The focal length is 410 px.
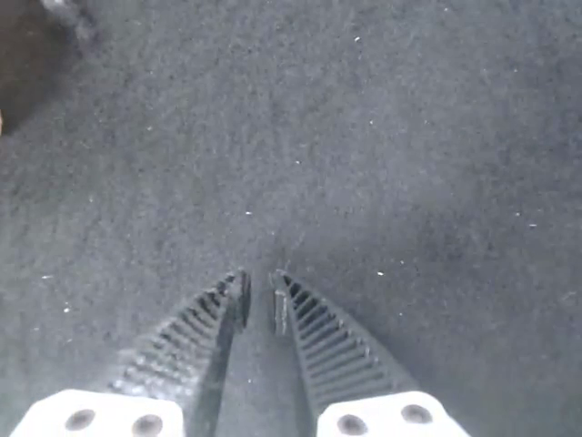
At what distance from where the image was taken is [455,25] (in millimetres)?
152

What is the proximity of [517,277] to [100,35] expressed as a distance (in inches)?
6.76

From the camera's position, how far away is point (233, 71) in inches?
6.05

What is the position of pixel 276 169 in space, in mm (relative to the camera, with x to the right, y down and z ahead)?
(-3, -15, 144)

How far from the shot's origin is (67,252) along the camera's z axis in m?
0.15

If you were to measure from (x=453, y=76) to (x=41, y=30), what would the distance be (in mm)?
154

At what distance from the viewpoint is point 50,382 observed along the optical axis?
5.56 inches

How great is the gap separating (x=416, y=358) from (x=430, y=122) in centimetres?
8.3

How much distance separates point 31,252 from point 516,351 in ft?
0.56

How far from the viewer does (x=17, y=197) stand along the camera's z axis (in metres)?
0.15

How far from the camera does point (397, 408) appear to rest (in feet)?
0.25

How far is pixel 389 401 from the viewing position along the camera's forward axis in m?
0.08

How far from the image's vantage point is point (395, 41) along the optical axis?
153 mm

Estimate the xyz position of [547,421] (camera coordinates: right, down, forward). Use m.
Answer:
(0.086, 0.068, 0.134)

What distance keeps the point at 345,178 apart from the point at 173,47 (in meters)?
0.08

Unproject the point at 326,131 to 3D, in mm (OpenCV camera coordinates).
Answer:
(14, -29, 146)

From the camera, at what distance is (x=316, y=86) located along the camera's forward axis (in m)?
0.15

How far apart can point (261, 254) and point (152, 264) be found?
3.8cm
